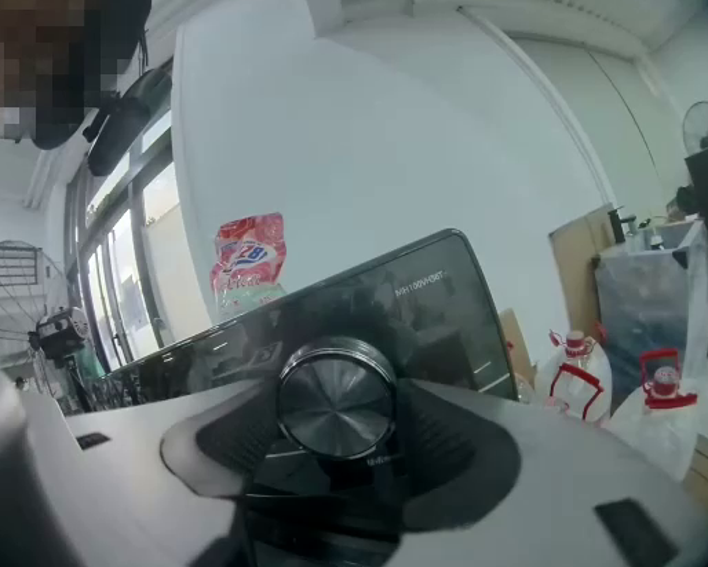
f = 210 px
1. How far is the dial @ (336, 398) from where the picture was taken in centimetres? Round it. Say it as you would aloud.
ten centimetres
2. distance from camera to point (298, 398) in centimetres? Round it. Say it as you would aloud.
ten centimetres
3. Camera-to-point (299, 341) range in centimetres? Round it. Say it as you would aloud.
twelve centimetres
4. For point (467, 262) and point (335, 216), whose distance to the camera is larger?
point (335, 216)
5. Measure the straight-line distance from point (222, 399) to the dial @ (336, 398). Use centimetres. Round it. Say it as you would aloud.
six centimetres
